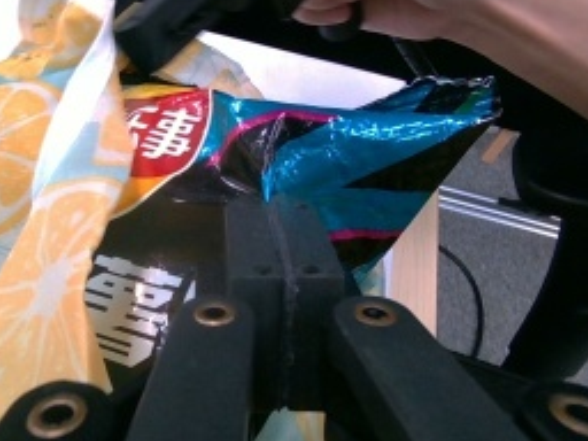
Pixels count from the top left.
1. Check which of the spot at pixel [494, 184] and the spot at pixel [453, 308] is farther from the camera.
The spot at pixel [494, 184]
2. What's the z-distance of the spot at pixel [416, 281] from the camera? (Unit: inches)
Around 12.6 in
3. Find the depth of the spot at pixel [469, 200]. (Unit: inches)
Around 56.0 in
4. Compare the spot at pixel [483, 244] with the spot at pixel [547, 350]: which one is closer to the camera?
The spot at pixel [547, 350]
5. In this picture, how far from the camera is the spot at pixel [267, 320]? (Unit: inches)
Around 3.3 in
